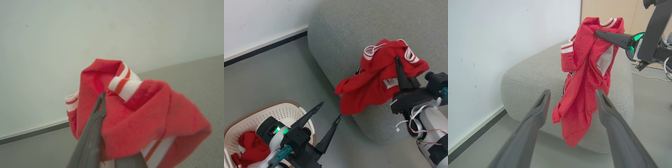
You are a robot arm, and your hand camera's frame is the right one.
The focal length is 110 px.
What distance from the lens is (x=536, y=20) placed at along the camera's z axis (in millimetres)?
762

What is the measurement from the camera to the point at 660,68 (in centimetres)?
117.1

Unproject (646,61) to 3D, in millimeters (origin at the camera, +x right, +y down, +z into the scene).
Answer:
(149, -39, 179)

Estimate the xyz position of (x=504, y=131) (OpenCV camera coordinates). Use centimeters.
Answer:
(-28.7, 25.1, 60.9)

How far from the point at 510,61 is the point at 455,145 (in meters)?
0.456

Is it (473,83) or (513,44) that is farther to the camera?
(513,44)

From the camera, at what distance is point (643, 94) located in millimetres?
836

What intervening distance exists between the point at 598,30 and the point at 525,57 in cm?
60.6

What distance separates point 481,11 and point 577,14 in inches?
40.53

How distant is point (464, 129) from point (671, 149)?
0.998 m

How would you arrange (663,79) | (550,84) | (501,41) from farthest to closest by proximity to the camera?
(663,79) > (501,41) > (550,84)

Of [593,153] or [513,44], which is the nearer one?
[593,153]

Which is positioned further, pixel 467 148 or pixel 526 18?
pixel 526 18

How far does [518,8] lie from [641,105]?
0.986m

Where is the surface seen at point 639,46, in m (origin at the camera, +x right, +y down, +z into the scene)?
(0.139, -0.066, 0.182)

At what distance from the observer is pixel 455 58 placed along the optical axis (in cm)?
44.4

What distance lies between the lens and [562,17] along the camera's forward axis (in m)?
1.047

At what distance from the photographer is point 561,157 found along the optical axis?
498mm

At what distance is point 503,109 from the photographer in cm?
67.3

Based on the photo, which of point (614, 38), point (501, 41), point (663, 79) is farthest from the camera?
point (663, 79)

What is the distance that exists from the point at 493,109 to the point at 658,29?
2.393ft

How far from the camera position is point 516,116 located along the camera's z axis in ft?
1.676

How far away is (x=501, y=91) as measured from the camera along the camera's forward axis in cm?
50.4
